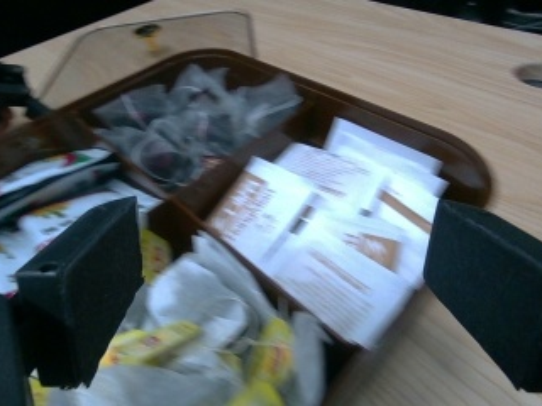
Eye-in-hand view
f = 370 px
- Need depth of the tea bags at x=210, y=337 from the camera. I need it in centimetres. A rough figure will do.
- approximately 15 centimetres
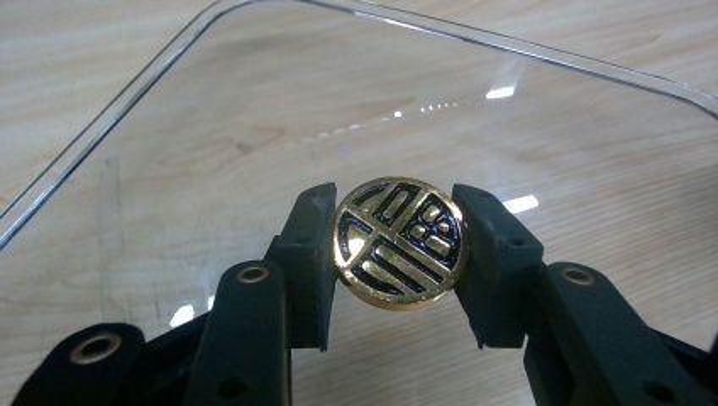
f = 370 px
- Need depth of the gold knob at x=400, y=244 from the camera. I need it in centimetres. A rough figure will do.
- approximately 9 centimetres
